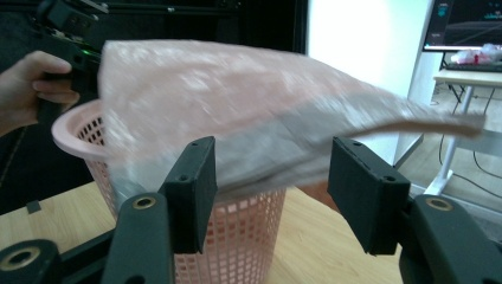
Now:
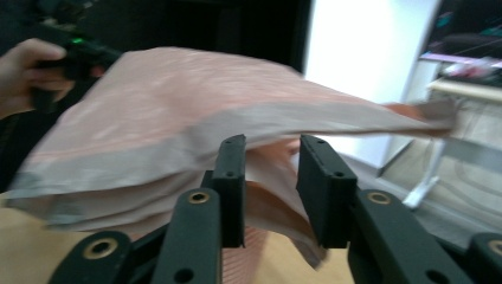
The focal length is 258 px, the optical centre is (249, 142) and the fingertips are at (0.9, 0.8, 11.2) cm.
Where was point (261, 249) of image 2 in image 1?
[273, 248]
